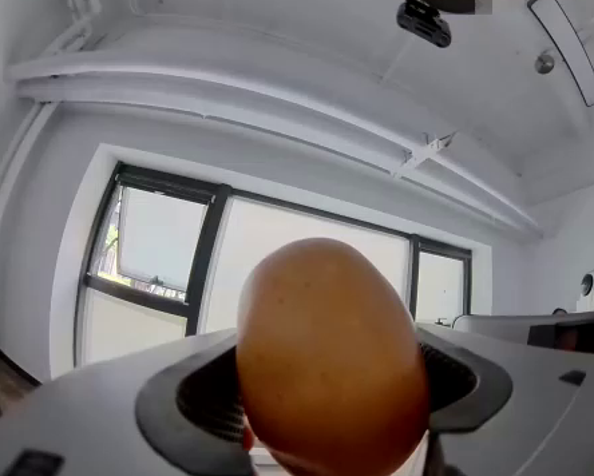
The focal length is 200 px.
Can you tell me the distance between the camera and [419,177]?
1116mm

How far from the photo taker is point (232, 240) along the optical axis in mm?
1437

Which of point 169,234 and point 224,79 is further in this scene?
point 169,234

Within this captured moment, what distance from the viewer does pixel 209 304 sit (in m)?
1.338

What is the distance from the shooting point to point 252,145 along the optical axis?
47.58 inches

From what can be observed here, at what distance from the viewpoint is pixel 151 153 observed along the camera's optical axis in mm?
1085

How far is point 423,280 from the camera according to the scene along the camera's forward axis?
63.21 inches

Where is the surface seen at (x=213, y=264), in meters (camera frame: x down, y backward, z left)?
(0.179, -1.360, 0.572)

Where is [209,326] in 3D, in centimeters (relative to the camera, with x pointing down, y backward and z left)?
(61.0, -131.7, 61.3)

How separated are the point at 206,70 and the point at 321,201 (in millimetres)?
992

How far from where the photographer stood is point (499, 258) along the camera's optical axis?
1493 mm

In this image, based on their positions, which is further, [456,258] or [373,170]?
[456,258]

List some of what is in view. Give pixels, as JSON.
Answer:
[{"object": "smooth orange-brown oval food", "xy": [331, 364]}]

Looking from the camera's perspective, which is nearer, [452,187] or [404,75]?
[452,187]

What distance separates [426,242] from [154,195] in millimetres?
2330

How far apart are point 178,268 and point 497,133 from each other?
3.419m

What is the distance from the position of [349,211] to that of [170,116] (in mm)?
1373

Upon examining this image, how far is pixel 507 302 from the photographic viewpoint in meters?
1.437
